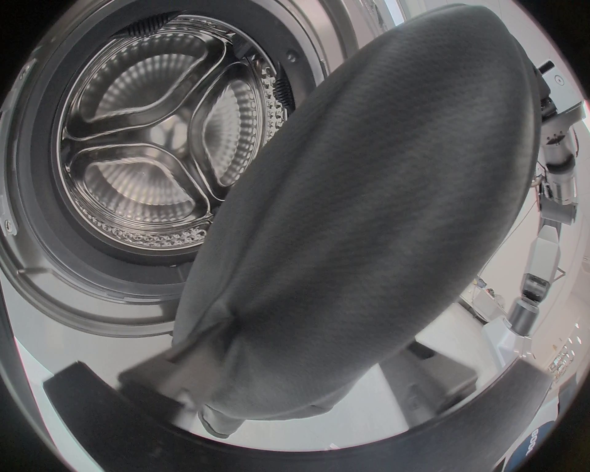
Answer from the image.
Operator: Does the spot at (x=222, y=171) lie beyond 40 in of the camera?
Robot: No
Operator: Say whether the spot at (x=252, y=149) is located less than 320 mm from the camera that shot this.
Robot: No
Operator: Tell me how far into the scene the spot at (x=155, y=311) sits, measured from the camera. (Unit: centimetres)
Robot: 14.2 cm
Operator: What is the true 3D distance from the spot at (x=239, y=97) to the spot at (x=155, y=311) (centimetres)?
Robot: 47.0 cm
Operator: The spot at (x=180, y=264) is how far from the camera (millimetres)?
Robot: 193 mm
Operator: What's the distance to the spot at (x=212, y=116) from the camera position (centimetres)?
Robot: 30.0 cm
